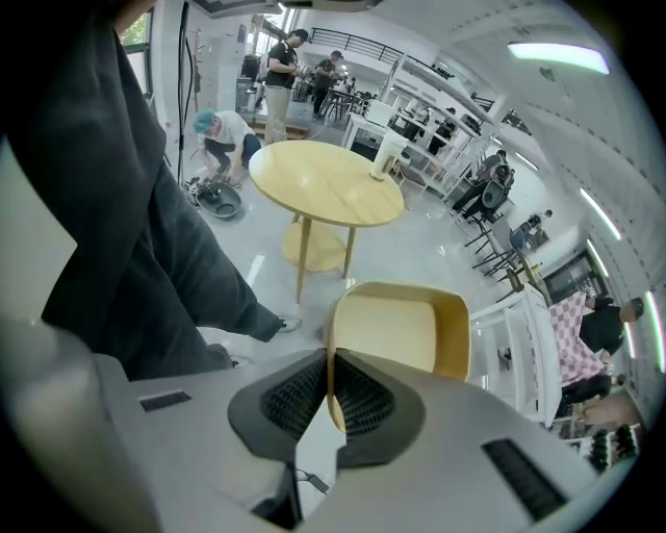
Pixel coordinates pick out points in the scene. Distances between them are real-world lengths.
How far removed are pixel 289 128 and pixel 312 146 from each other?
275.9 cm

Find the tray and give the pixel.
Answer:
[412,328]

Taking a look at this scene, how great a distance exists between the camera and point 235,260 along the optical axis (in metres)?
1.026

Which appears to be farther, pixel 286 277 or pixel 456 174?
pixel 456 174

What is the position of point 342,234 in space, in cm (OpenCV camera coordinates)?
(9.8, -32.8, 140.0)

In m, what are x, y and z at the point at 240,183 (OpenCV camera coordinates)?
(-0.982, -0.941, 1.431)

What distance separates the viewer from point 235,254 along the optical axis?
3.443 feet

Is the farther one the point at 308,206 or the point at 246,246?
the point at 246,246

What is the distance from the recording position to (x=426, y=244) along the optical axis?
1.744m

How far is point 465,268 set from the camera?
70.79 inches

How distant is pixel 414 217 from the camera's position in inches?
78.50

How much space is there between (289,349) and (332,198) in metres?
0.838

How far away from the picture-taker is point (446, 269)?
1.640m

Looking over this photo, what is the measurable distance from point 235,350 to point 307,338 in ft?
1.425

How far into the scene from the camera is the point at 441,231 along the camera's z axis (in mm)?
2049

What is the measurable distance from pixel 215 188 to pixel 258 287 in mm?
1035

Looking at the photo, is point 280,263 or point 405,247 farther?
point 405,247

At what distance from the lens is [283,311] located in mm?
959
